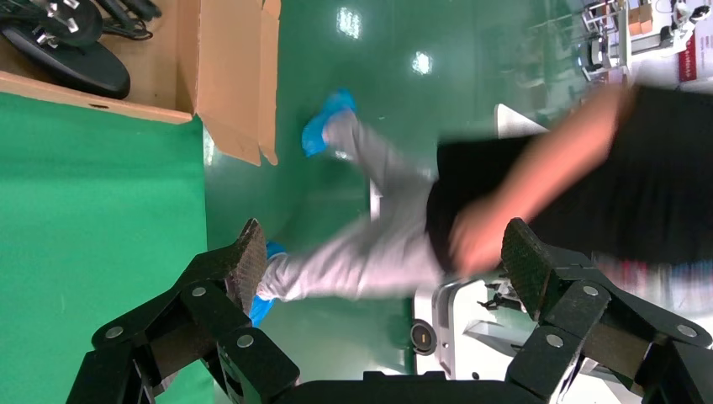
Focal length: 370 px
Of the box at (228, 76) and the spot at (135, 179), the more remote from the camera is the box at (228, 76).
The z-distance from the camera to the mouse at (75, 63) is 14.3 inches.
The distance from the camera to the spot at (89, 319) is 15.4 inches.
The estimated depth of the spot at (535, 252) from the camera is 4.8 inches.
